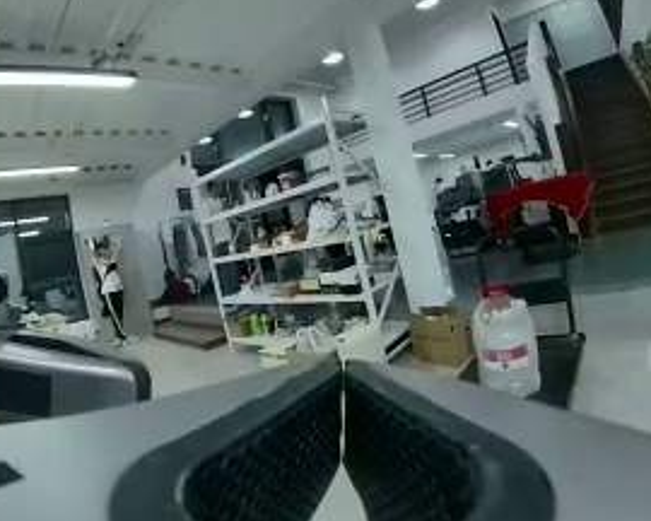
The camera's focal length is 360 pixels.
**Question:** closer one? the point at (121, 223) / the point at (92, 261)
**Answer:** Of the point at (121, 223) and the point at (92, 261), the one in front from the camera's view is the point at (92, 261).

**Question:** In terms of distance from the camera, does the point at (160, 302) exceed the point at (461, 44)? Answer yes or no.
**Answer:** no

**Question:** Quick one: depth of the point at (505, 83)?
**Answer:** In this image, the depth of the point at (505, 83) is roughly 7.07m.

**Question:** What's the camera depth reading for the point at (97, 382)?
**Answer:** From the viewpoint of this photo, the point at (97, 382) is 0.15m away.

